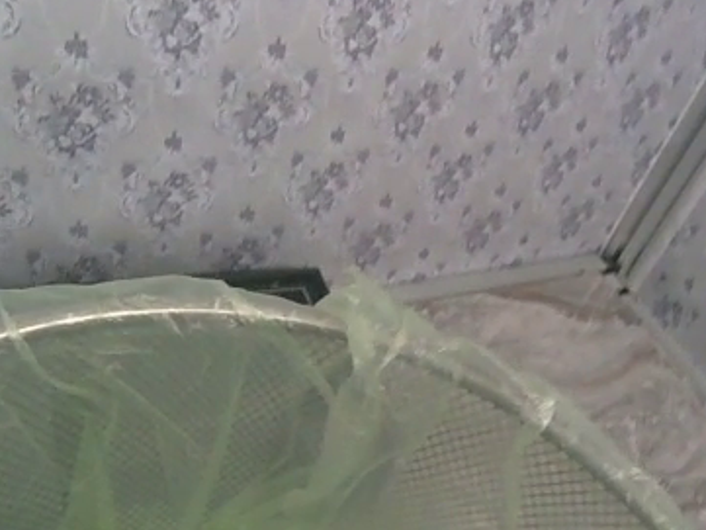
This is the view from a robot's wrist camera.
> Work out how far point [656, 83] is from the camera's viewpoint. Report lengths in centimetres. Number only.
65.9
> How much further away from here is point [343, 65] than point [87, 51], in centimetres? Number only.
7.7
> Estimate the extra distance from the camera to point [464, 266] compared with point [317, 40]. Report lengths in centimetres. Number only.
23.6
> please estimate depth for point [544, 85]
Report lengths in centimetres. Number only.
60.3
> Taking depth into account, what's the distance between point [317, 40] and point [87, 51], in centimetres? Number only.
13.7
> Give me the direct distance from point [544, 85] to point [656, 83]. Report lengths in centimetres. Number only.
12.5
